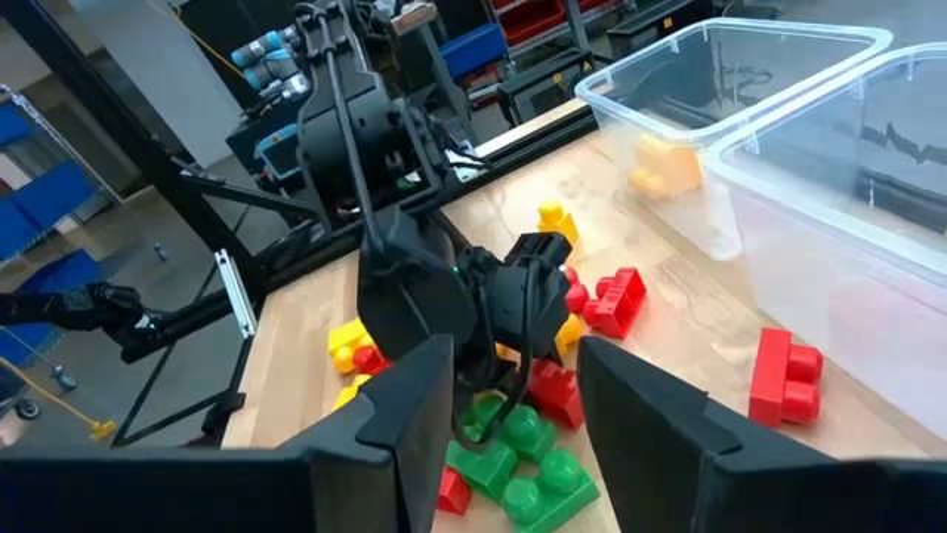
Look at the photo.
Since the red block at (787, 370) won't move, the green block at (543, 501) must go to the right in the image to meet it.
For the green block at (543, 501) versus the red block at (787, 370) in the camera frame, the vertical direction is down.
